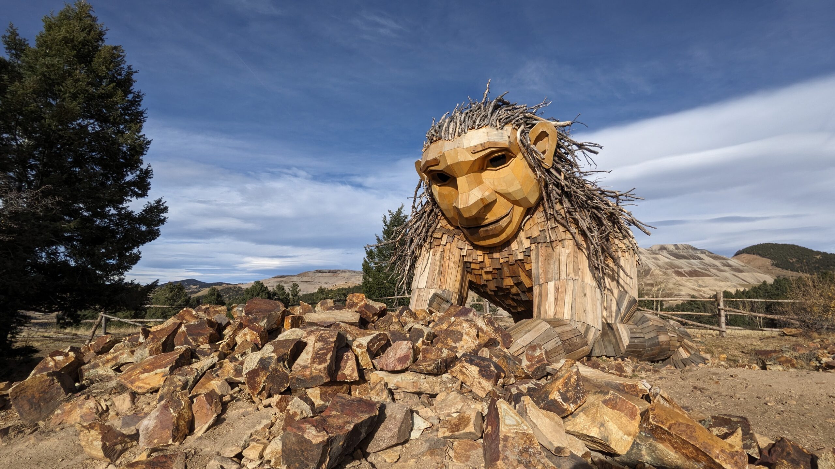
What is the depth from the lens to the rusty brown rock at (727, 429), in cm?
203.5
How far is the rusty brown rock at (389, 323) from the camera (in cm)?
333.6
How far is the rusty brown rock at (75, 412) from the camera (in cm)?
242.6
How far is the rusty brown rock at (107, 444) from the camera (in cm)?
204.3
